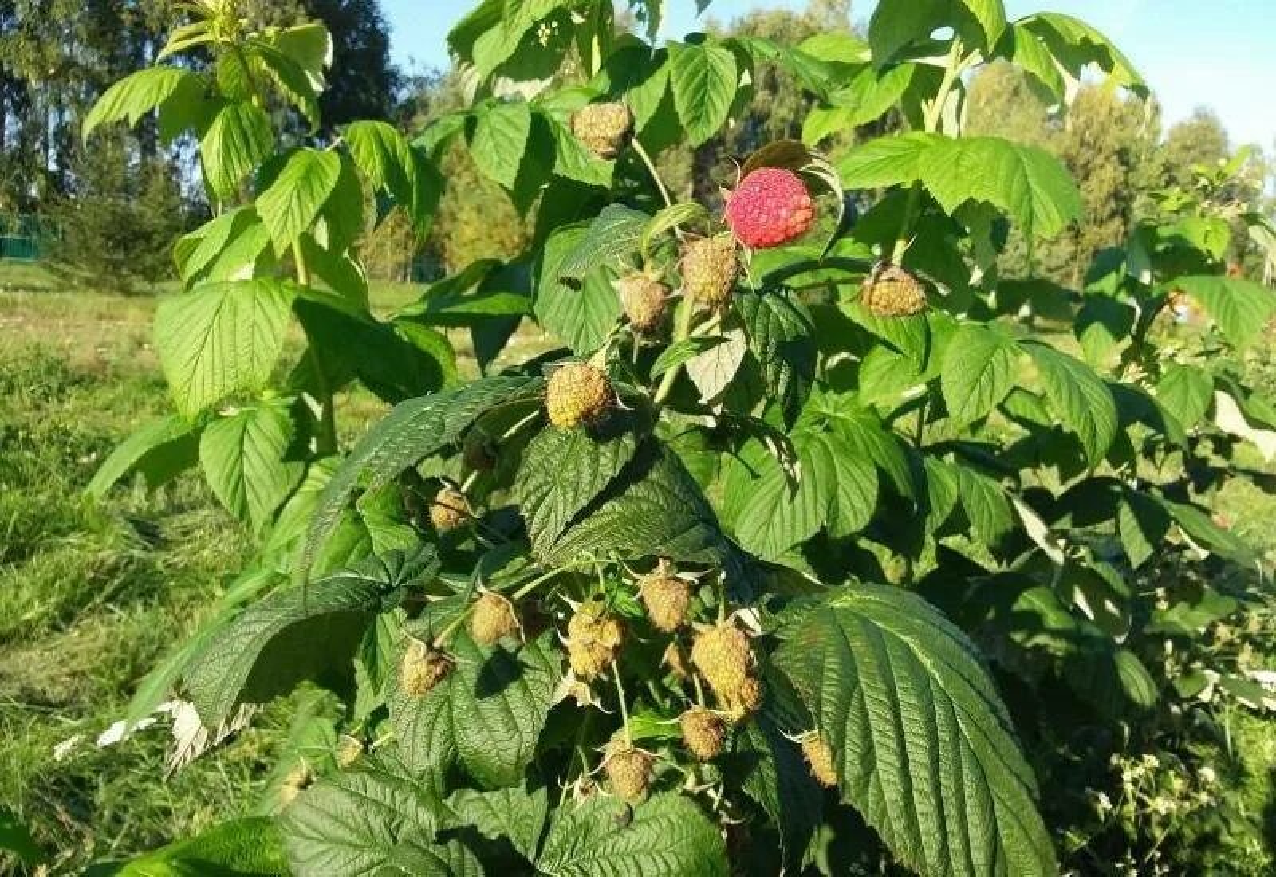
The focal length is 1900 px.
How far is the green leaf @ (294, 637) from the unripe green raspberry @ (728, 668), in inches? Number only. 5.8
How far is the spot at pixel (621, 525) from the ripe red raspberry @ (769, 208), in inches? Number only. 3.5
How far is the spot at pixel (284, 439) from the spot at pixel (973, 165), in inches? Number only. 11.0
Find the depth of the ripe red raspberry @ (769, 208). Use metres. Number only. 0.466
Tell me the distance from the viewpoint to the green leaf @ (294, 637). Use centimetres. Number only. 54.7
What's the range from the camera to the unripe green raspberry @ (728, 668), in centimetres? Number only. 46.5
